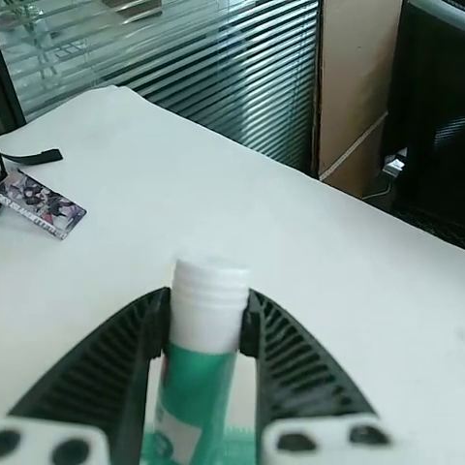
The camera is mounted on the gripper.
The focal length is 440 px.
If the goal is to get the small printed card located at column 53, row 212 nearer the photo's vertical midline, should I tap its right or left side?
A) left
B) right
A
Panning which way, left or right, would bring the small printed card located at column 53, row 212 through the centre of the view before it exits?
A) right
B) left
B
